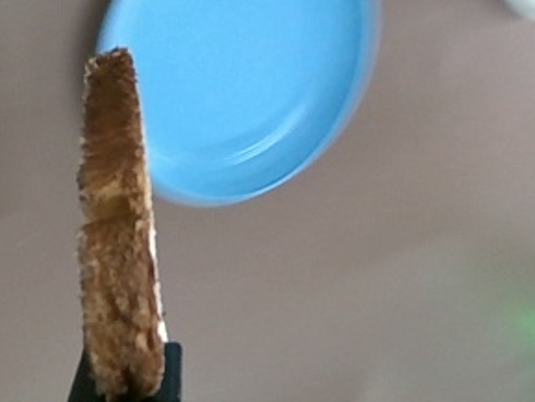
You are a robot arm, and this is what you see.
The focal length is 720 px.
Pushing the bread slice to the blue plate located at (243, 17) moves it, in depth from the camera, farther
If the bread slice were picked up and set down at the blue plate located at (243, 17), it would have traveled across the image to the right.
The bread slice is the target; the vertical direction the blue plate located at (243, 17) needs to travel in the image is down.
